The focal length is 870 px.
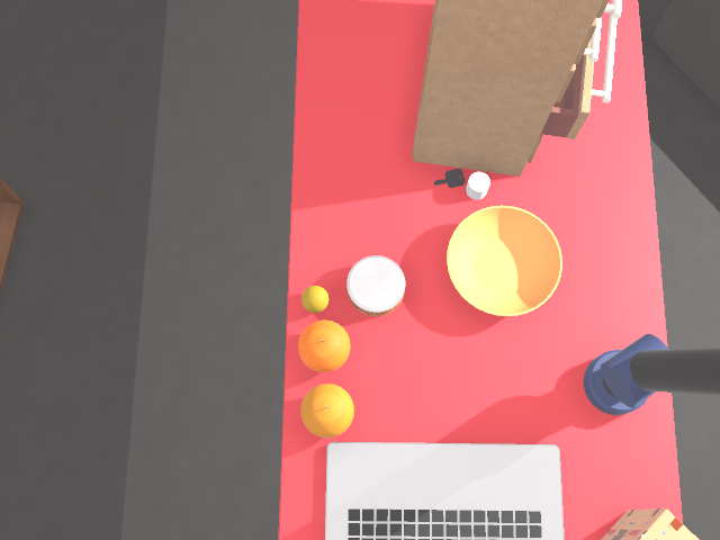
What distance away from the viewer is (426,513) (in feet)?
3.90

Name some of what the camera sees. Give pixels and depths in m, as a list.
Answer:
- cylinder (477, 186): 1.299 m
- ball (315, 299): 1.244 m
- can (376, 286): 1.254 m
- bowl (504, 260): 1.298 m

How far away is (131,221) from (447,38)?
4.727 feet

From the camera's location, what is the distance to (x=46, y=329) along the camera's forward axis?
2.17 meters

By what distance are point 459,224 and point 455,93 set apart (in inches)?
8.71

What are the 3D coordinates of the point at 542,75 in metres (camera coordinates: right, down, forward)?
(0.220, -0.233, 1.046)

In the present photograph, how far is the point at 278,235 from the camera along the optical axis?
7.368ft

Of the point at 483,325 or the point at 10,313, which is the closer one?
the point at 483,325

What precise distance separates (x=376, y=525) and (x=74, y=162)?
4.922 ft

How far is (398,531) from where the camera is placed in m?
1.18

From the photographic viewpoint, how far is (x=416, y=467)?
3.957 ft

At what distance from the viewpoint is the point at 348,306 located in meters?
1.28

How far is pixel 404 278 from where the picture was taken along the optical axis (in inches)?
49.65

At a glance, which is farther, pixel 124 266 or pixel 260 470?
pixel 124 266

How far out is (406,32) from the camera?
1.41 metres

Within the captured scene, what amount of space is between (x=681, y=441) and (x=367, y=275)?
1211 millimetres

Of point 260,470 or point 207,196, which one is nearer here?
point 260,470

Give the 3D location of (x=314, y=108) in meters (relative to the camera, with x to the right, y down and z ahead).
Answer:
(-0.072, -0.254, 1.371)
